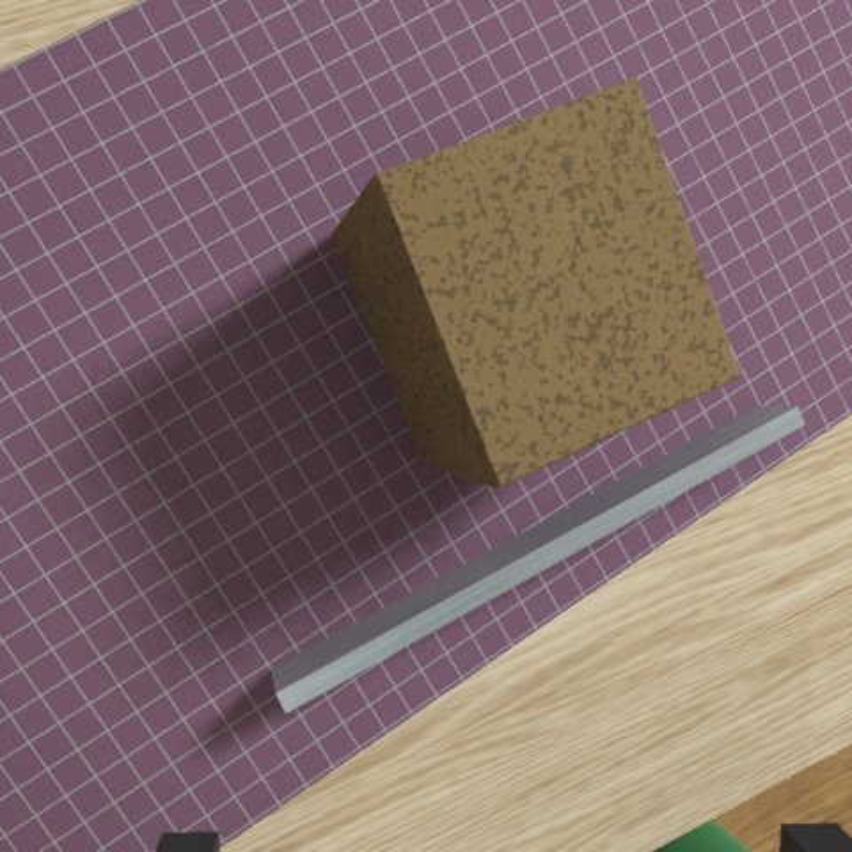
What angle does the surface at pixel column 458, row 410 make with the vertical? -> 1°
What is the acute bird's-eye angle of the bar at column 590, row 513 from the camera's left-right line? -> 26°
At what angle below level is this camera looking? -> 74°
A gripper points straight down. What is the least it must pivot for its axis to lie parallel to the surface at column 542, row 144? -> 90°
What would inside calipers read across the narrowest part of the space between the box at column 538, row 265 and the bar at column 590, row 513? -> 4cm
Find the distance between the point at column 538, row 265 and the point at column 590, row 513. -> 11cm
